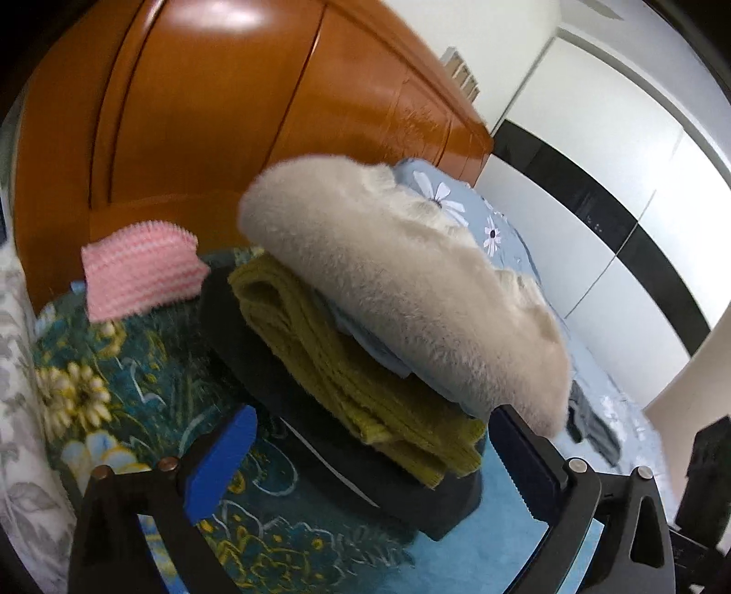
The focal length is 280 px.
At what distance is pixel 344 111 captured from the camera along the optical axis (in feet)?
1.438

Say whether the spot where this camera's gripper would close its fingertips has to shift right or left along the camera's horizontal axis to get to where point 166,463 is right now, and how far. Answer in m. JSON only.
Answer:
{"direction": "left", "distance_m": 0.063}

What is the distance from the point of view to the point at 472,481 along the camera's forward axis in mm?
239

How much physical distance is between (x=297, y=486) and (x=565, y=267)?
1792mm

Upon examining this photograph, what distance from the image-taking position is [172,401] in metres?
0.235

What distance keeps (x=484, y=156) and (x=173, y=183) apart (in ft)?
4.560

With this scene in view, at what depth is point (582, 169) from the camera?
3.570 feet

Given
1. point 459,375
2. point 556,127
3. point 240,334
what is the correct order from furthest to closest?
point 556,127 → point 240,334 → point 459,375

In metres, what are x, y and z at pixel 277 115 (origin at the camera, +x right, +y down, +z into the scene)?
(-0.148, -0.328, 0.347)

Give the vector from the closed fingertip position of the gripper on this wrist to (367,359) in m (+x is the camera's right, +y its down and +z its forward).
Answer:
(-0.001, -0.002, 0.093)

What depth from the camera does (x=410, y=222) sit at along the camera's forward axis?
0.235m

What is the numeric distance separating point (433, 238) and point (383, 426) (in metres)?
0.159

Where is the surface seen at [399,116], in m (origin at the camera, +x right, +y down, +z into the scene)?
(0.076, -0.498, 0.555)

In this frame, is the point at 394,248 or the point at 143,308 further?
the point at 143,308

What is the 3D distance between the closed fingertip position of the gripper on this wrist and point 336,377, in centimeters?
8.4

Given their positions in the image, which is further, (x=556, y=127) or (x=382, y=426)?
(x=556, y=127)

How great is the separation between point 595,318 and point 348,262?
1.880 meters

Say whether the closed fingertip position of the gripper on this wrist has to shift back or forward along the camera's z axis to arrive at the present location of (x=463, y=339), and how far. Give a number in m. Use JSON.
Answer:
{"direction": "forward", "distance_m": 0.040}

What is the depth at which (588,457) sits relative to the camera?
0.432 m

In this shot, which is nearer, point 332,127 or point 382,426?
point 382,426

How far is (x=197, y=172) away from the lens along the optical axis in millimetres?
318

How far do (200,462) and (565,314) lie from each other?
1920mm

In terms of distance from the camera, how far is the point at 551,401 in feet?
0.554

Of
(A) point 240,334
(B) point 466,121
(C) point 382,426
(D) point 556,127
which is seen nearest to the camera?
(C) point 382,426

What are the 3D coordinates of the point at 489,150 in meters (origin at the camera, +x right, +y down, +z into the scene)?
(0.631, -0.886, 1.178)

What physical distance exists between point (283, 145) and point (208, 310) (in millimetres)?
325

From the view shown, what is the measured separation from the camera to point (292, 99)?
34.2cm
